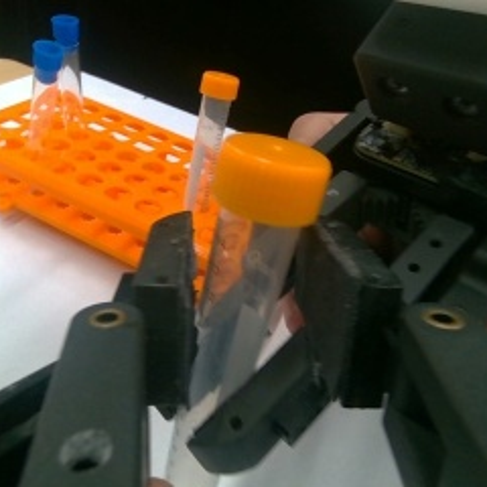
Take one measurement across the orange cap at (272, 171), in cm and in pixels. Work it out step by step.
Physical span: about 1.6 cm
Opposite edges: (257, 219), (284, 138)
Span in the image = sqrt((284 - 257)^2 + (219 - 138)^2) = 85 px
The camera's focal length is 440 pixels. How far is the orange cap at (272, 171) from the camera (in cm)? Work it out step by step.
Distance = focal length * physical span / span in the image = 440 * 1.6 / 85 = 8.3 cm
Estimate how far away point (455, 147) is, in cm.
12.2
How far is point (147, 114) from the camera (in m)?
0.486
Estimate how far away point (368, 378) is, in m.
0.077
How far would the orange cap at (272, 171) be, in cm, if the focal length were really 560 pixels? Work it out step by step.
Distance = focal length * physical span / span in the image = 560 * 1.6 / 85 = 10.5 cm
